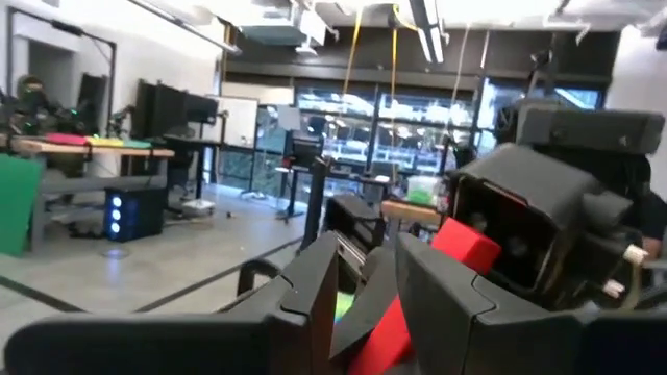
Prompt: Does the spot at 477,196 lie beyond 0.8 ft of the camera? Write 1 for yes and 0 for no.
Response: 0

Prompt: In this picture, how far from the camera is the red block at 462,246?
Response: Relative to the camera, the red block at 462,246 sits at a depth of 0.4 ft.

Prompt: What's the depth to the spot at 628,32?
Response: The z-distance from the camera to the spot at 628,32 is 11.8 ft.

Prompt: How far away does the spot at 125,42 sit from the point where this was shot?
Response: Along the camera's viewing axis, the spot at 125,42 is 13.5 ft out.

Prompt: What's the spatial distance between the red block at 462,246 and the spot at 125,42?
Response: Going straight from the red block at 462,246 to the spot at 125,42 covers 16.9 ft.

